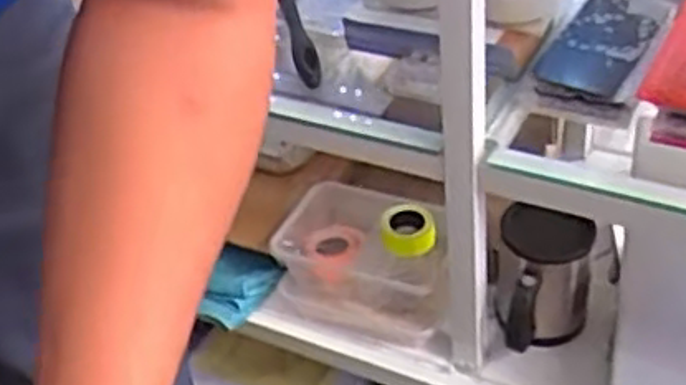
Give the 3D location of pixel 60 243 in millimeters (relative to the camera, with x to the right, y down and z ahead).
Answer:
(-115, 21, 389)

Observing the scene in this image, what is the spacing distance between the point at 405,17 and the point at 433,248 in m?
0.22

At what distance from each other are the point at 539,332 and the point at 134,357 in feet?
1.91

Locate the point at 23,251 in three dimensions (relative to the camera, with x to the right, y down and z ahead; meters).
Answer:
(-0.196, 0.036, 0.588)

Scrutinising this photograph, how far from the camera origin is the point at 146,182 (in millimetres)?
377

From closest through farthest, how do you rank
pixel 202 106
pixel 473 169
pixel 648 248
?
pixel 202 106 → pixel 473 169 → pixel 648 248

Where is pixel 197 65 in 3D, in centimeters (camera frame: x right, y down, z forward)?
(-5.8, -5.1, 37.8)

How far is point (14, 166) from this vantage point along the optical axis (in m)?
0.56

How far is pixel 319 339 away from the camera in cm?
94.6

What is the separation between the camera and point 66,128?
399 millimetres

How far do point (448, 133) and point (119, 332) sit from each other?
0.40 metres

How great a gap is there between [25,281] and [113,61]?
0.26m

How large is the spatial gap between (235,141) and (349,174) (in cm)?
62.7

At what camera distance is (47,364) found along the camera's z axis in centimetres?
38.4

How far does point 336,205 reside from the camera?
3.325 feet

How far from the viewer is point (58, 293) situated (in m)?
0.39

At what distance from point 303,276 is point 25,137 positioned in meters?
0.45

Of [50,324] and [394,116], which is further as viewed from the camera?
[394,116]

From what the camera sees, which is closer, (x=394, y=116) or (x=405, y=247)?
(x=394, y=116)

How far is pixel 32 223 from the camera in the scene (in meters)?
0.58

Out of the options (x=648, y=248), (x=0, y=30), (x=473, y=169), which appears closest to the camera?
(x=0, y=30)

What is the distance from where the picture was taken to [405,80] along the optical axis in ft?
2.68
